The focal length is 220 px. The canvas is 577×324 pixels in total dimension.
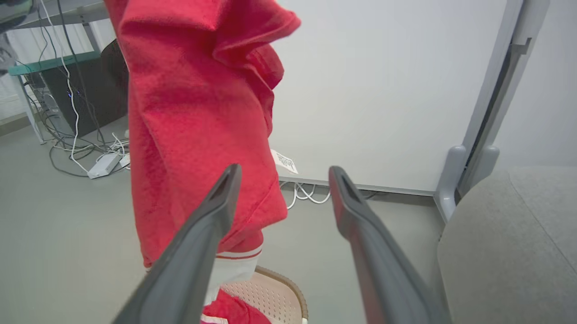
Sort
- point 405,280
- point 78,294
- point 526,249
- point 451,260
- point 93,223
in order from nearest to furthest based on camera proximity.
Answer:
point 405,280, point 526,249, point 451,260, point 78,294, point 93,223

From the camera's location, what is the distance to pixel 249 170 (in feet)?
0.537

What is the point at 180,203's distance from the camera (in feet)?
0.483

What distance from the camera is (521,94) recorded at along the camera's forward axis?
0.481 meters

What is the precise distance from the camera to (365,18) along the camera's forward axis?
484mm

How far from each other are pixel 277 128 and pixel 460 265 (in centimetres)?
53.9

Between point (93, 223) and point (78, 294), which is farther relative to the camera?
point (93, 223)

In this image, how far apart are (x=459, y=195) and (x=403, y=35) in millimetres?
494

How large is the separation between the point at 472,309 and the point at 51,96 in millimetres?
2003

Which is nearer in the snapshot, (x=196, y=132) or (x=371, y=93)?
(x=196, y=132)

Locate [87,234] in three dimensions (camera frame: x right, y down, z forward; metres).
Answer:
(-0.679, 0.250, 0.725)

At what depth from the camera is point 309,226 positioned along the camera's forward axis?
69.7cm

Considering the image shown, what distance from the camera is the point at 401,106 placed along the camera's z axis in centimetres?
56.3

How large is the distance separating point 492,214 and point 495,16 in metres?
0.410

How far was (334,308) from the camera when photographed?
0.490 m

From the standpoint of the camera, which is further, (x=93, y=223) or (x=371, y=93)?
(x=93, y=223)

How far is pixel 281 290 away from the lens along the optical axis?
0.404 meters

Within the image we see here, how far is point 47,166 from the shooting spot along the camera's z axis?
1.170 m

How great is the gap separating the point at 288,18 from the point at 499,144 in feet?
2.342

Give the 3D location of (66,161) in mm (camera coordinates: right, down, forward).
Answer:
(-1222, 2, 1175)

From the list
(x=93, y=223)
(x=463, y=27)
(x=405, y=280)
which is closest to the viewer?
(x=405, y=280)

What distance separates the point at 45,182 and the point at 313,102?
1.355m

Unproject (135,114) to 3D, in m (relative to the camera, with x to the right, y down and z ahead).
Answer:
(-0.096, -0.030, 0.138)
